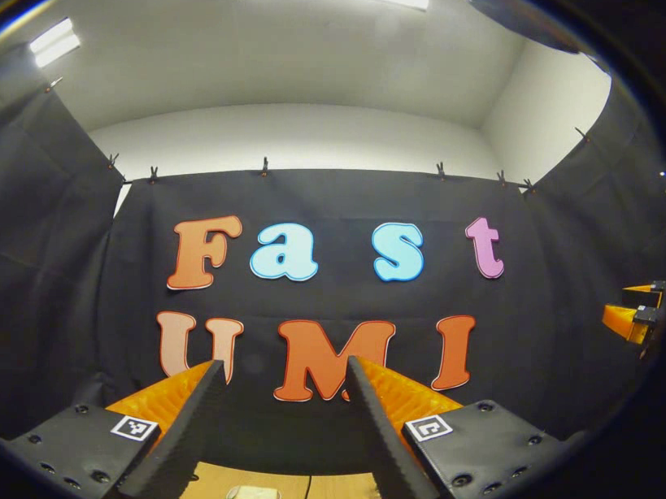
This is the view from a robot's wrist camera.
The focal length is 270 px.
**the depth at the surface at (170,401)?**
3.0 in.

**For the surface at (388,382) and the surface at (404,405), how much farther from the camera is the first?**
0.9 in.

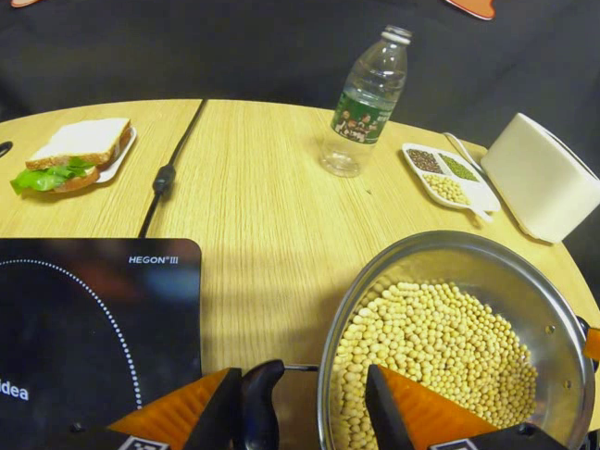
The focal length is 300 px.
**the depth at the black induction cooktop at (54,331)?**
4.8 in.

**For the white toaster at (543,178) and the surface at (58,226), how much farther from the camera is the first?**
5.0 in.

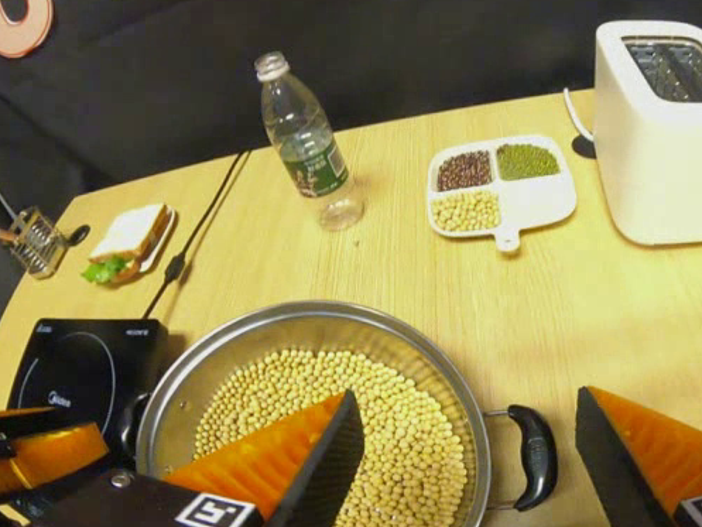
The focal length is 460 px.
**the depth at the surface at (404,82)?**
27.6 in.

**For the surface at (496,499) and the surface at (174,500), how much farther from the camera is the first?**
7.7 in.

